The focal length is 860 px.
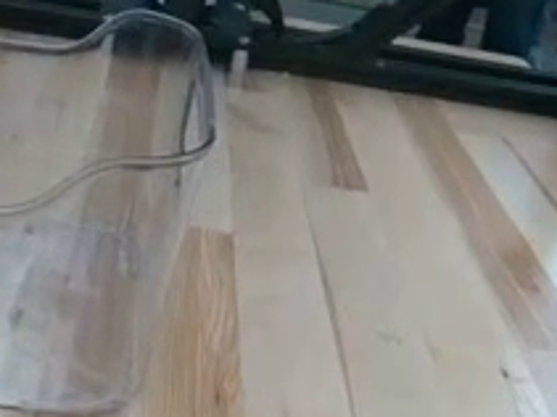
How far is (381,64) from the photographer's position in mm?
751

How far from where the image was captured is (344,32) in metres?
0.737

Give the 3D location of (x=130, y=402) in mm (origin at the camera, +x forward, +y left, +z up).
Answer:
(316, 56, -74)

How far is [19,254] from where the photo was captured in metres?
0.390

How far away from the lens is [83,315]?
360 mm

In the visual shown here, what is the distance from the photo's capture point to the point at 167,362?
13.48 inches

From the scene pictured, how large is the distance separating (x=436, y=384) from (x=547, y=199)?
0.263m

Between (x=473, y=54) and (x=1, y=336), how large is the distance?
0.572 m

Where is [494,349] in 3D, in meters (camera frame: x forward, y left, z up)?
(0.407, -0.101, -0.067)

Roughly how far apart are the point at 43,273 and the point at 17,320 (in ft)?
0.137

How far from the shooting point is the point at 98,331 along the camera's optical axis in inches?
13.87

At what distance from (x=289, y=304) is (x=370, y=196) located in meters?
0.151

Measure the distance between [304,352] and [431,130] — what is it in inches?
13.40

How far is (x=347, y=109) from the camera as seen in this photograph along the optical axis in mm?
679

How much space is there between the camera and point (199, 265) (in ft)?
1.373

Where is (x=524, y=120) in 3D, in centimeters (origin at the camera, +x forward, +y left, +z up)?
(74.8, -20.3, 7.1)

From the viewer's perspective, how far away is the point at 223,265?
42.4 cm
